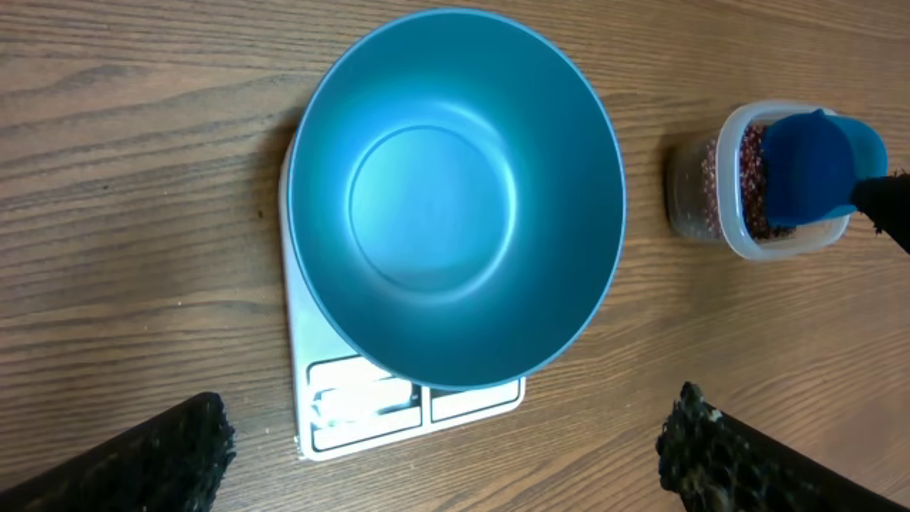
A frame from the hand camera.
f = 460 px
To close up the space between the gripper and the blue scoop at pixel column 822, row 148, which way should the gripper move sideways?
Right

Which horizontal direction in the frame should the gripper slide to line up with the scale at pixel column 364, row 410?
Left

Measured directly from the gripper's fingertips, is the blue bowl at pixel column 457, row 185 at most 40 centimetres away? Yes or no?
Yes

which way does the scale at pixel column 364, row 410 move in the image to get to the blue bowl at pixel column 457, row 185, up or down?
Up

